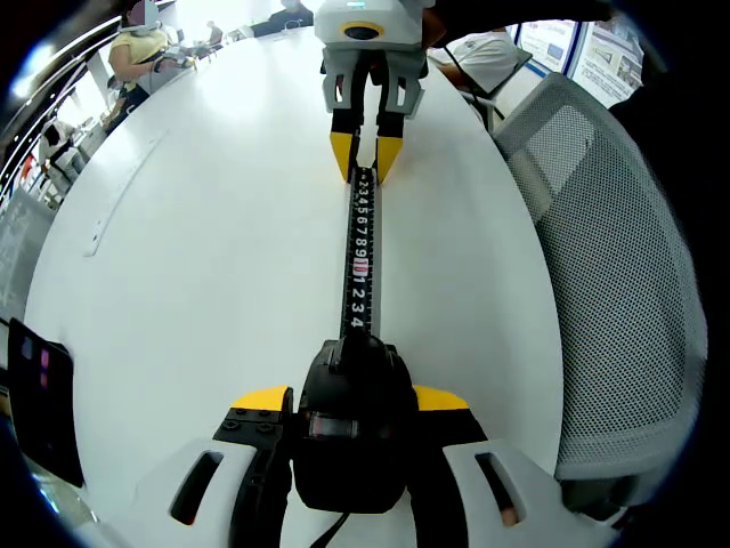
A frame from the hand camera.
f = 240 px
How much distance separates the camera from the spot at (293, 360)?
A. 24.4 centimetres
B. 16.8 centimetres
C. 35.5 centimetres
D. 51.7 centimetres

B

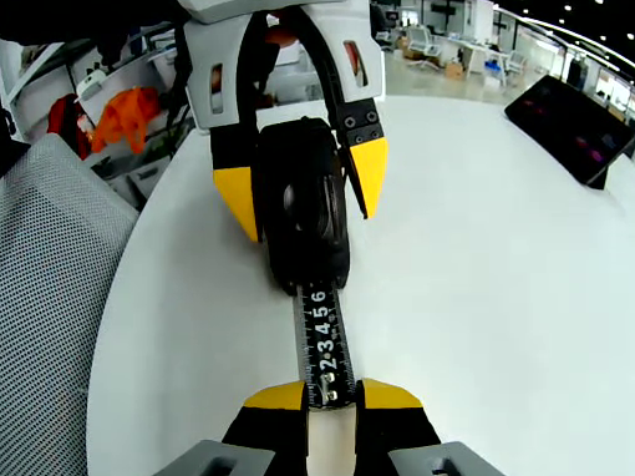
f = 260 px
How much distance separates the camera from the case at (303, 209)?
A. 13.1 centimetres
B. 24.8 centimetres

A

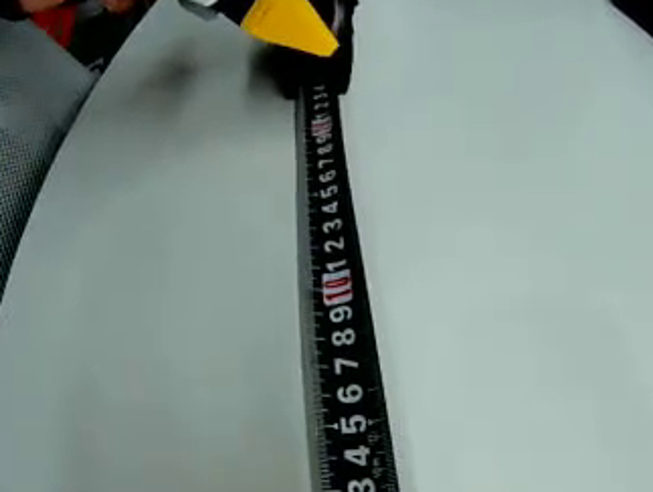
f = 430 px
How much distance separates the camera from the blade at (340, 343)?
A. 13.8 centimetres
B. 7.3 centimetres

A

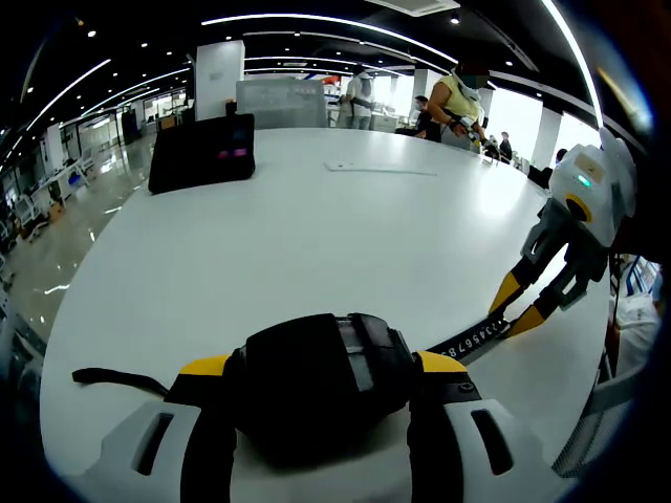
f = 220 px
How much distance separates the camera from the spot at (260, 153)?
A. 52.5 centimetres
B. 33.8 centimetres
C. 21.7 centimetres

A

